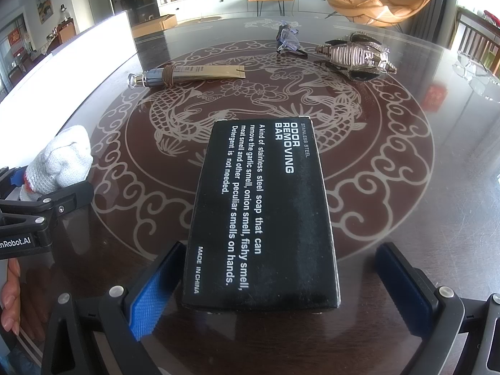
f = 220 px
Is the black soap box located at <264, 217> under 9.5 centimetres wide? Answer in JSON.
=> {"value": true}
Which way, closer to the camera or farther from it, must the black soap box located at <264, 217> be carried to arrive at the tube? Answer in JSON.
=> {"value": "farther"}
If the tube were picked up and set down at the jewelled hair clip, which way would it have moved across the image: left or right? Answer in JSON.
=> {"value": "right"}
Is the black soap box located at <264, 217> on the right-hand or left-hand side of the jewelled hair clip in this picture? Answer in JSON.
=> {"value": "left"}
